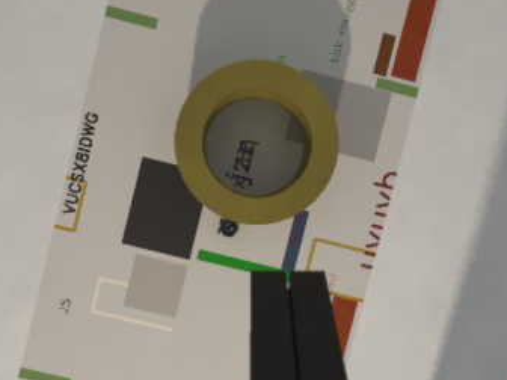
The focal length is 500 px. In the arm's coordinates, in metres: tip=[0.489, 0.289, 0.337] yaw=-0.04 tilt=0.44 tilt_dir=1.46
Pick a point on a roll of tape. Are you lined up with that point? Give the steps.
Roll of tape: at (284, 95)
Going straight down, the gripper lands at: (253, 219)
Error right in the picture ~ 0.019 m
Error up in the picture ~ 0.089 m
Picture right, in the arm's axes = (cos(yaw), sin(yaw)) = (cos(-0.04), sin(-0.04)) = (0.999, -0.040)
Picture up, in the arm's axes = (-sin(yaw), cos(yaw)) = (0.040, 0.999)
Move = error right * picture right + error up * picture up = 0.019 * (0.999, -0.040) + 0.089 * (0.040, 0.999) = (0.023, 0.088) m
Target = tip + move = (0.489, 0.289) + (0.023, 0.088) = (0.512, 0.377) m
Distance to move = sqrt(0.023**2 + 0.088**2) = 0.091 m
Lined up (within 0.02 m)? 0.091 >= 0.02, so no
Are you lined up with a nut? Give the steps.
Nut: at (225, 232)
Going straight down, the gripper lands at: (253, 219)
Error right in the picture ~ -0.023 m
Error up in the picture ~ -0.010 m
Picture right, in the arm's axes = (cos(yaw), sin(yaw)) = (cos(-0.04), sin(-0.04)) = (0.999, -0.040)
Picture up, in the arm's axes = (-sin(yaw), cos(yaw)) = (0.040, 0.999)
Move = error right * picture right + error up * picture up = -0.023 * (0.999, -0.040) + (-0.010) * (0.040, 0.999) = (-0.023, -0.009) m
Target = tip + move = (0.489, 0.289) + (-0.023, -0.009) = (0.466, 0.280) m
Distance to move = sqrt((-0.023)**2 + (-0.009)**2) = 0.025 m
Lined up (within 0.02 m)? 0.025 >= 0.02, so no
